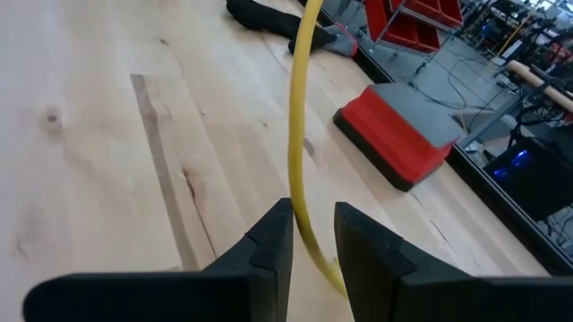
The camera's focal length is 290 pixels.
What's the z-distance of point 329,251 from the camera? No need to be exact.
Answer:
about 8 in
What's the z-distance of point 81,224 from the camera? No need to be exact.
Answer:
about 6 in
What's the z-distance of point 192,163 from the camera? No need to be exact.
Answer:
about 8 in
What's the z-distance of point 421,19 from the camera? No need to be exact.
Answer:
about 112 in
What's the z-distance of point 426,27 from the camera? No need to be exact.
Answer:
about 122 in
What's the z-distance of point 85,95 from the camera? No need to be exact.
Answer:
about 8 in
